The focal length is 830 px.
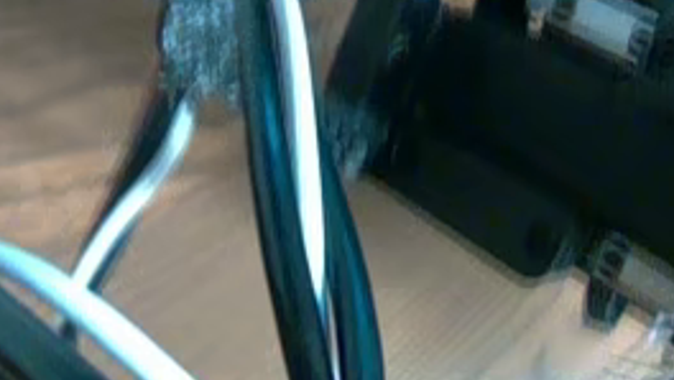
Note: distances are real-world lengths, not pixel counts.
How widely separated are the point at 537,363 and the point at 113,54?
316mm

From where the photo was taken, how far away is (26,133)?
0.312 m

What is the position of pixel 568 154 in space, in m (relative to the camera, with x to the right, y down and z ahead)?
(0.050, -0.007, 0.178)

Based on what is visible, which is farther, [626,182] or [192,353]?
[192,353]

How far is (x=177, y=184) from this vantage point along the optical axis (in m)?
0.354

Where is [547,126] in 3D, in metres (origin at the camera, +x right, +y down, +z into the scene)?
(0.046, -0.014, 0.180)

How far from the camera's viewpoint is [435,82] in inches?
7.66

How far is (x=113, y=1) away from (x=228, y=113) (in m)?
0.069

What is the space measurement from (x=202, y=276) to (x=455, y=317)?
0.174m

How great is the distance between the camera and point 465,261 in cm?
48.9

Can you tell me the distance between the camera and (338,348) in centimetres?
8.4

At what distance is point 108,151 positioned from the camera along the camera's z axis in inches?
13.20

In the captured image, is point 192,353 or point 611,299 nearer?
point 611,299

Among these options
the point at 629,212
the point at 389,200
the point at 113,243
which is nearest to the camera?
the point at 629,212

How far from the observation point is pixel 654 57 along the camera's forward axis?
0.168 metres

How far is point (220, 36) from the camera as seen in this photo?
14.3 centimetres

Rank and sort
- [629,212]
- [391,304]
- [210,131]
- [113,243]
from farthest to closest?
1. [391,304]
2. [210,131]
3. [113,243]
4. [629,212]

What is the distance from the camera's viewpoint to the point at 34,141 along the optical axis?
0.313 meters

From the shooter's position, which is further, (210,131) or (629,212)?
(210,131)

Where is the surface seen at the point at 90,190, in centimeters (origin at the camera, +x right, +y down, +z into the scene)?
(-9.5, 0.0, 32.3)

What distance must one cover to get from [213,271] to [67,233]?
0.066 metres

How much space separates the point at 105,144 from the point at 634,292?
227 millimetres

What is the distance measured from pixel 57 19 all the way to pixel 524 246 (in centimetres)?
23.3
